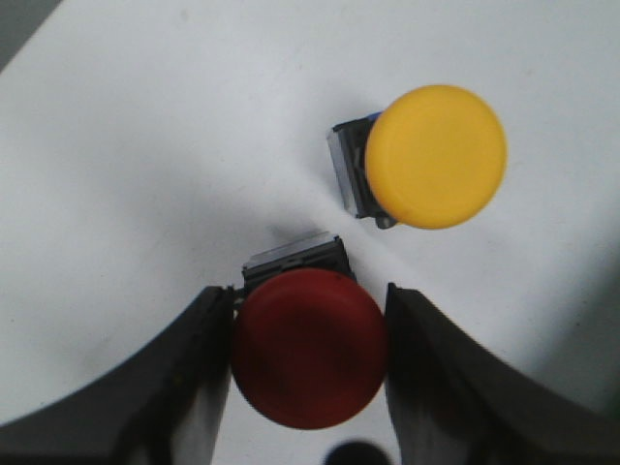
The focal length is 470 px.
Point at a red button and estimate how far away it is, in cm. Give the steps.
Position in the image: (308, 360)
Edges: (309, 268), (309, 428)
Size in pixels = 428 − 268 = 160 px
Real size ≈ 3.7 cm
Depth = focal length × real size / size in pixels = 470 × 3.7 / 160 = 10.9 cm
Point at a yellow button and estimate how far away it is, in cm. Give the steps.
Position in the image: (436, 147)
Edges: (384, 208), (486, 106)
Size in pixels = √((486 − 384)² + (208 − 106)²) = 144 px
Real size ≈ 3.8 cm
Depth = focal length × real size / size in pixels = 470 × 3.8 / 144 = 12.4 cm
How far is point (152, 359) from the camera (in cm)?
8.3
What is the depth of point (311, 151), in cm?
19.9
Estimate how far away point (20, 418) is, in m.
0.065
